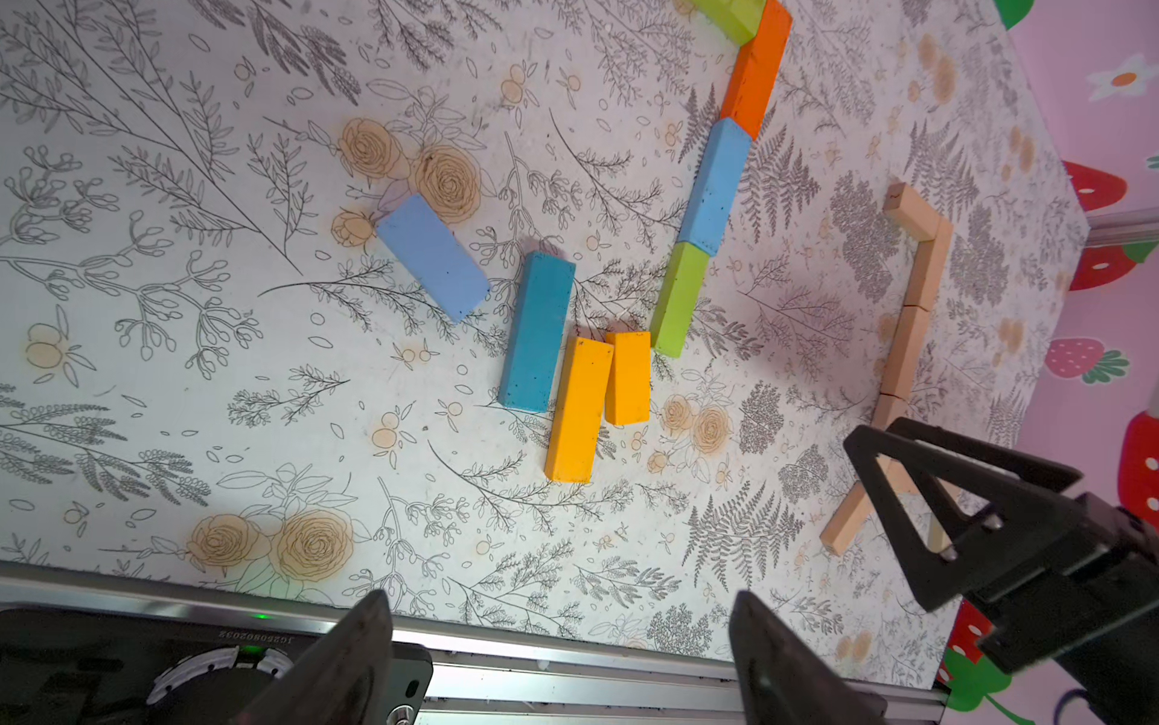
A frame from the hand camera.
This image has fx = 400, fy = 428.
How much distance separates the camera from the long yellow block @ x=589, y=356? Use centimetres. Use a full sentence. The distance from the camera to the long yellow block @ x=589, y=356 is 26.2 centimeters.
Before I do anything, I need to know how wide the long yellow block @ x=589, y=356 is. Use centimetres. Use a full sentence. For the long yellow block @ x=589, y=356, the width is 3.2 centimeters.
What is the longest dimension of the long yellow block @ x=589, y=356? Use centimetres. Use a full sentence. The estimate for the length of the long yellow block @ x=589, y=356 is 8.8 centimeters.
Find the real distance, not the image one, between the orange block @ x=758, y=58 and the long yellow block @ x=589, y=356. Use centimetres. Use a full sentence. Measured in 3D, the distance from the orange block @ x=758, y=58 to the long yellow block @ x=589, y=356 is 23.7 centimeters.
